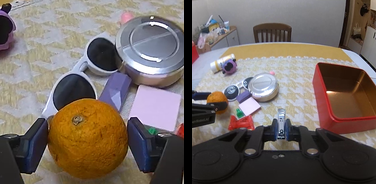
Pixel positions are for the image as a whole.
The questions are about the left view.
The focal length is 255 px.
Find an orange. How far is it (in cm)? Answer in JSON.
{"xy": [89, 138], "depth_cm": 13.7}
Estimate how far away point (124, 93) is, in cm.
22.8
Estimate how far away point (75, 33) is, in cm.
31.1
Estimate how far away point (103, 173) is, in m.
0.142
